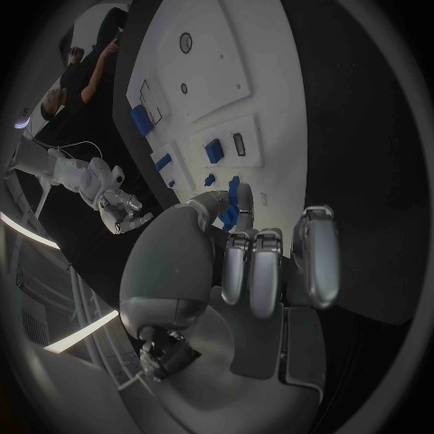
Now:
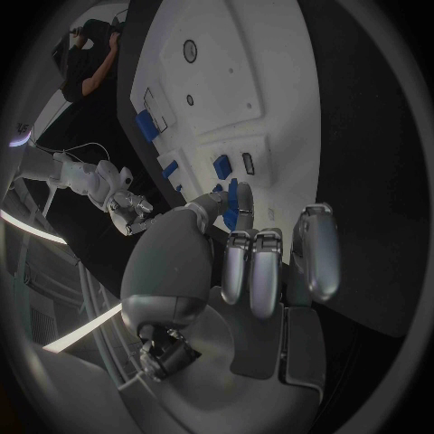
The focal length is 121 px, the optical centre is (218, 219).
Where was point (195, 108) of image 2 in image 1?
[189, 95]
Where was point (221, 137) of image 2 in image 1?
[212, 123]
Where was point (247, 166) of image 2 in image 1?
[238, 148]
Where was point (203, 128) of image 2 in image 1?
[196, 115]
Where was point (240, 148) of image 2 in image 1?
[231, 130]
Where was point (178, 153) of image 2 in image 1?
[171, 145]
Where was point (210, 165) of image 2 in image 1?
[202, 153]
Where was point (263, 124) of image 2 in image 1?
[252, 104]
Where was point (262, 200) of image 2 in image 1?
[254, 184]
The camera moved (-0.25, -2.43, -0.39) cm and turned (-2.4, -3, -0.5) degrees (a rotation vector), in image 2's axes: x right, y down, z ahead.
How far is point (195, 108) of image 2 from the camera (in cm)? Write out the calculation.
Match in image 1: (189, 95)
Lens distortion: too large to triangulate
Estimated depth ≈ 12.4 cm
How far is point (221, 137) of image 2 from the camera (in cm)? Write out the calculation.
Match in image 1: (212, 123)
Lens distortion: too large to triangulate
Estimated depth ≈ 14.3 cm
